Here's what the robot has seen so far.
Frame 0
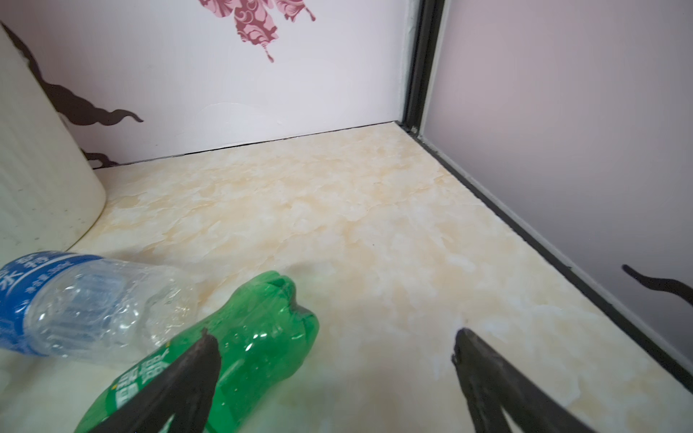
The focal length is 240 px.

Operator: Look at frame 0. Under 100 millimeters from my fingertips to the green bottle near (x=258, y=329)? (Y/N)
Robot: Y
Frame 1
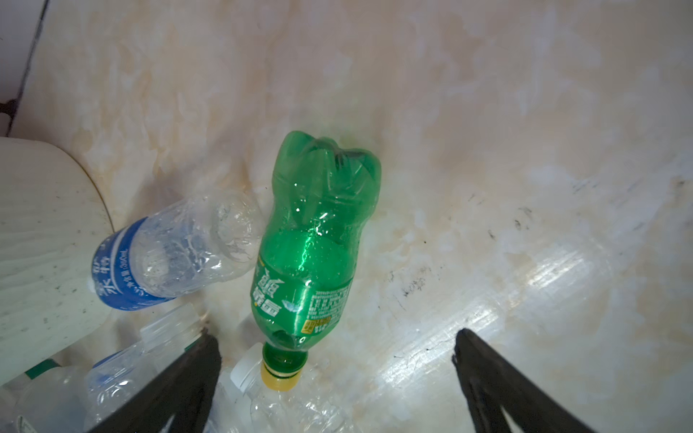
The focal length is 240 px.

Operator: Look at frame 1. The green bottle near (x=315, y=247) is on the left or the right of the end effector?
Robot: left
